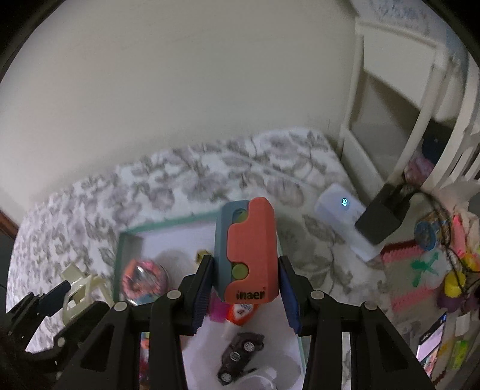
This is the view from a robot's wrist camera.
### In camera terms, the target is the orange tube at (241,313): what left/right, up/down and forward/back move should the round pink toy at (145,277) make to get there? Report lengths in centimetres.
Right 12.3 cm, down 2.3 cm, back 2.8 cm.

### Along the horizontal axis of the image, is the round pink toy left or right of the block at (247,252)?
Left.

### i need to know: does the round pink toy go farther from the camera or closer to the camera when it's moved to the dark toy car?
Closer.

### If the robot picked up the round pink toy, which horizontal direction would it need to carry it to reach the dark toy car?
Right.

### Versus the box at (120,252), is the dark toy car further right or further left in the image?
Right.

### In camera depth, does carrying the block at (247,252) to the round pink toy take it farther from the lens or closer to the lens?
Farther.

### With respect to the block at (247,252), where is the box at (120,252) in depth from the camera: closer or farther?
Farther.

